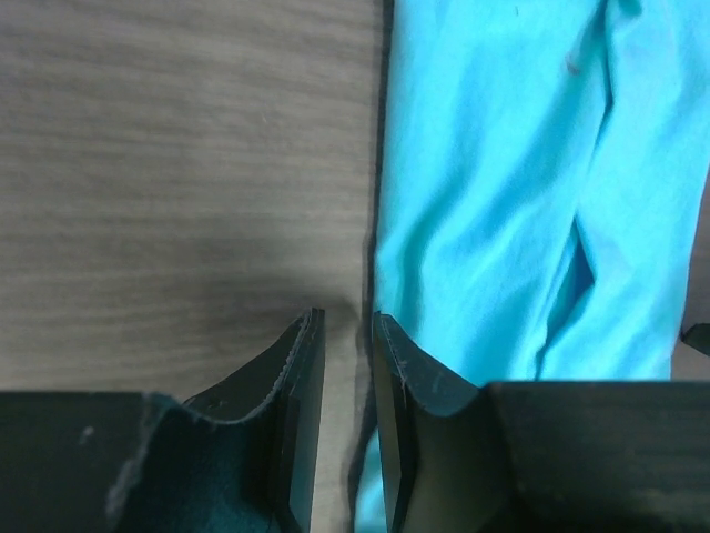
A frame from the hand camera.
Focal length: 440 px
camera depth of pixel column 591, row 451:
3.1 centimetres
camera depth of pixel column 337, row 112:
14.9 centimetres
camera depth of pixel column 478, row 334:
18.2 centimetres
